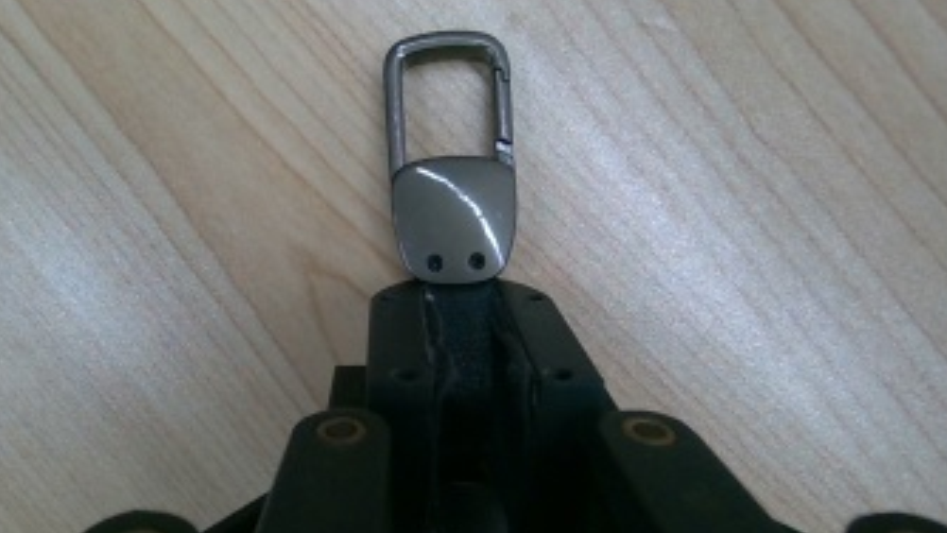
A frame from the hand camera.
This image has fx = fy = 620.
[INFO] width of the silver key clip at (452, 191) in scene: 20 mm
[INFO] viewer distance to the silver key clip at (452, 191): 85 mm
